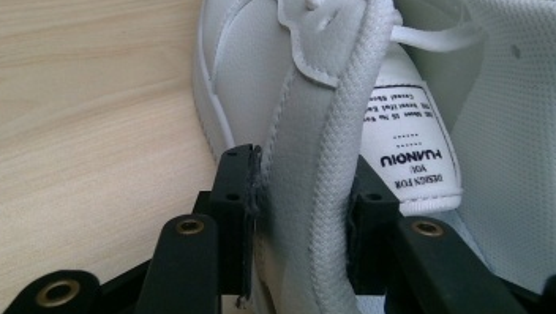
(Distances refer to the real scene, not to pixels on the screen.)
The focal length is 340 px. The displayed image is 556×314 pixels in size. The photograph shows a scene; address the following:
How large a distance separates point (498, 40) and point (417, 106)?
1.22 inches

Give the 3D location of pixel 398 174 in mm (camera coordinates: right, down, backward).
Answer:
(40, 6, -115)

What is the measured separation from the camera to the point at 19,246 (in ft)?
0.429

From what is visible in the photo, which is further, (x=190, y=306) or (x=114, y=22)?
(x=114, y=22)

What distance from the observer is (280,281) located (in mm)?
88

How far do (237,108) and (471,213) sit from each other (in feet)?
0.309

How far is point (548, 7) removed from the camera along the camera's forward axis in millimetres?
94

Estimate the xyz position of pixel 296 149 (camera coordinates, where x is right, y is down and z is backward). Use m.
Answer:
(0.004, -0.002, -0.083)

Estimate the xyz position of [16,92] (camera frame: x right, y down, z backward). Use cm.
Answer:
(-13.2, -3.3, -16.6)

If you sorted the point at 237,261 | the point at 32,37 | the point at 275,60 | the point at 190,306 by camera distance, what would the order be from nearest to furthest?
the point at 190,306 → the point at 237,261 → the point at 275,60 → the point at 32,37

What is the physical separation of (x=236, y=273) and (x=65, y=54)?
6.79 inches

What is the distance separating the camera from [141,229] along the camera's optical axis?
0.144m

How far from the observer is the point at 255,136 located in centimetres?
12.0

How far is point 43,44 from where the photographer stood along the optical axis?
0.184 metres

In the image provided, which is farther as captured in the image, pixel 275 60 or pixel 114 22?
pixel 114 22

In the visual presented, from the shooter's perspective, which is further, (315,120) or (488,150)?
(488,150)

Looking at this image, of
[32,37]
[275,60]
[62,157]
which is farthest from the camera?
[32,37]

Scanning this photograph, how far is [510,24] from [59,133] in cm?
18.4

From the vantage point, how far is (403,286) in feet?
0.223

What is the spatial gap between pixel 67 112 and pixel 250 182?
0.128 meters

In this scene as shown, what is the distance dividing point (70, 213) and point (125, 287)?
3.81 inches

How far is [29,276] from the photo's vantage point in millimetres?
126

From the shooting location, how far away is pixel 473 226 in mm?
125
